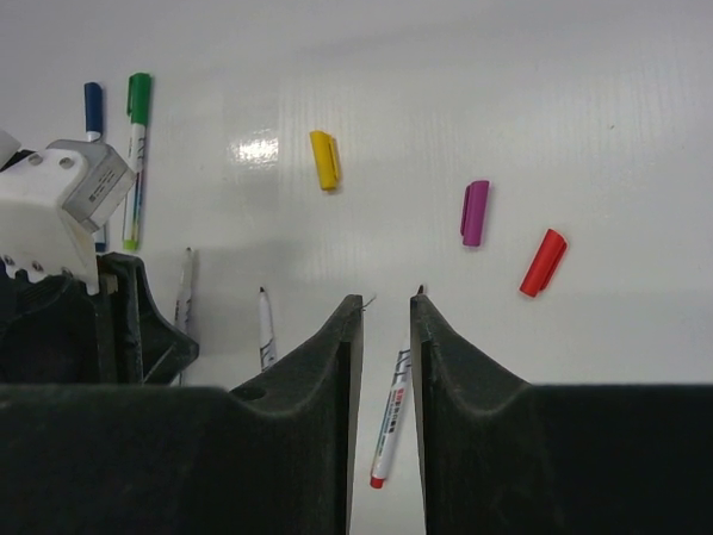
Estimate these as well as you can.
In this photo, the way the blue-ended pen at <93, 93> must go, left or right, to reach the purple cap at <475, 196> is right.
Which way the blue-ended pen at <93, 93> moves to reach the yellow cap at <324, 147>, left or right in the image: right.
compared to the green cap at <138, 85>, the yellow cap at <324, 147> is more to the right in this shot.
The answer for where the purple cap at <475, 196> is vertically in the image relative to the green cap at <138, 85> is down.
The vertical direction in the picture that takes the purple cap at <475, 196> to the blue-ended pen at <93, 93> is up.
